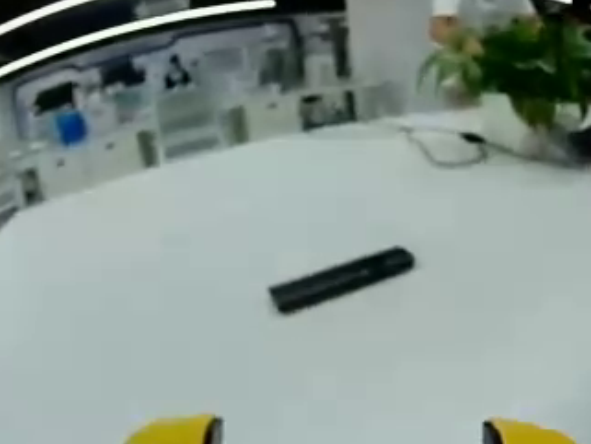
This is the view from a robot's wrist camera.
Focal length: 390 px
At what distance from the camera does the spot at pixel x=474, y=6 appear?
123.2 centimeters.
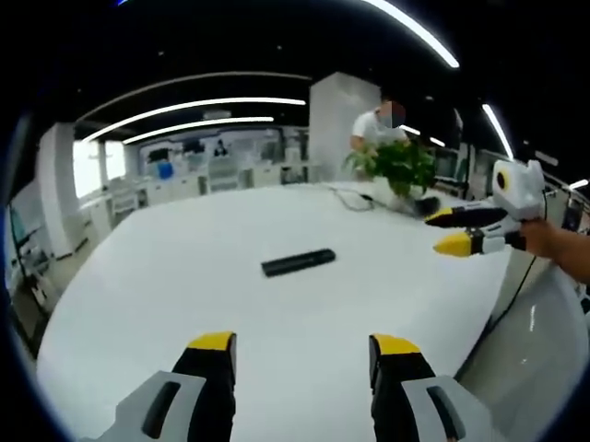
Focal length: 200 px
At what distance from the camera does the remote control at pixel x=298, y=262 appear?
36.9 centimeters.
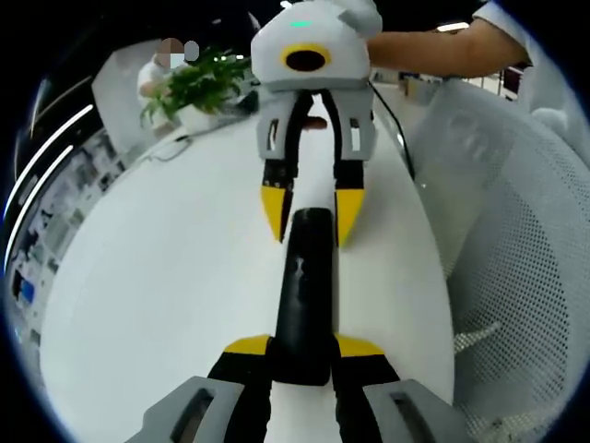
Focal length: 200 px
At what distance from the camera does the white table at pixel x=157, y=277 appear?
18.0 centimeters.
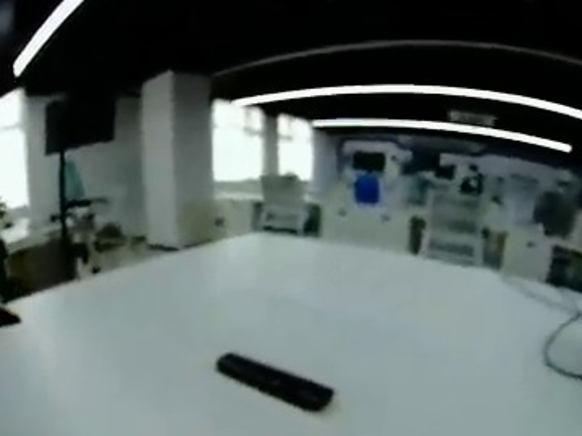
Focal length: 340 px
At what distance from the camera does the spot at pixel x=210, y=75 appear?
443.3 centimeters.
